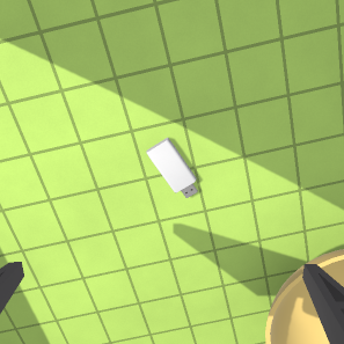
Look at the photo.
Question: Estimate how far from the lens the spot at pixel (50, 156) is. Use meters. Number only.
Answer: 0.19

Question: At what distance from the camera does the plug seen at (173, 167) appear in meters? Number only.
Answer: 0.19

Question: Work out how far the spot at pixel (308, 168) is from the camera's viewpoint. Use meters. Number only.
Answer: 0.19

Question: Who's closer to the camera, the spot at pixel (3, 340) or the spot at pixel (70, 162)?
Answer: spot at pixel (70, 162)

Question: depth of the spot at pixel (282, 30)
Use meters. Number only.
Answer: 0.16

